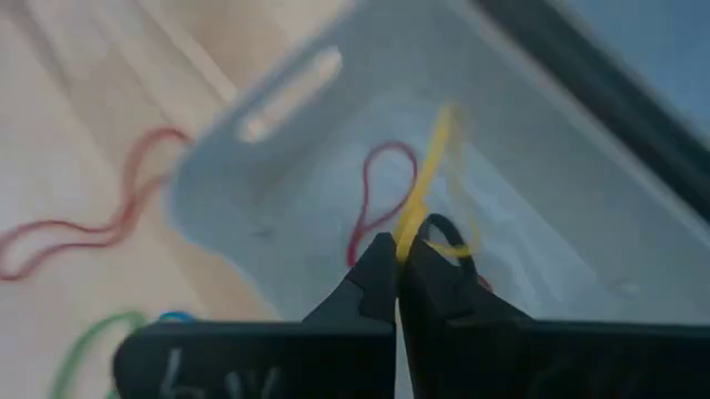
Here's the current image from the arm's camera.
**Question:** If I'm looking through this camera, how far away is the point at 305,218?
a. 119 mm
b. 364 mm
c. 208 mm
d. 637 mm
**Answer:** c

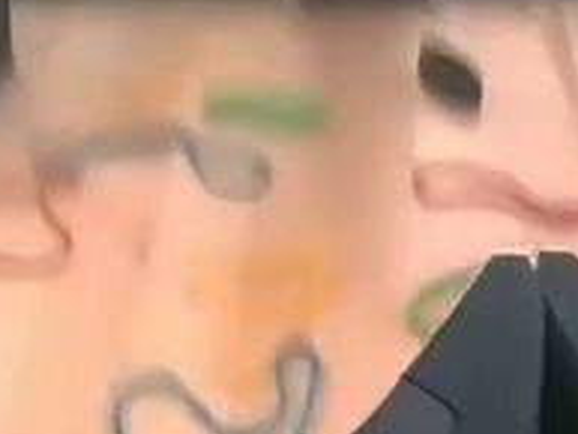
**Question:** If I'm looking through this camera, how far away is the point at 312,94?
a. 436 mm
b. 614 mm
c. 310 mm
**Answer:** b

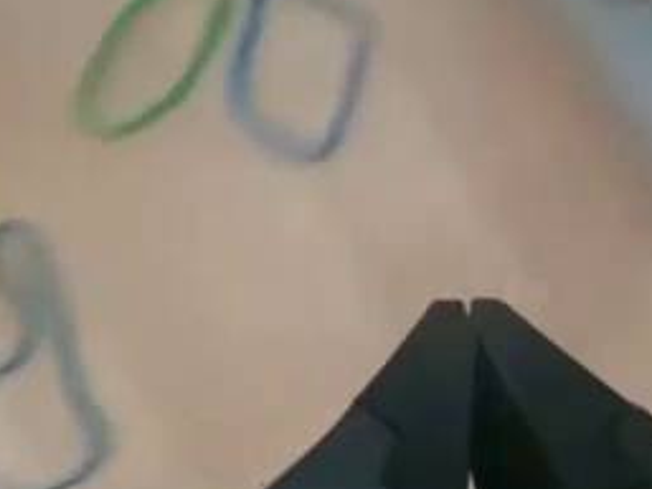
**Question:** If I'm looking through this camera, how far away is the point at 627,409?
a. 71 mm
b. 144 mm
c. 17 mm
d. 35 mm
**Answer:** a

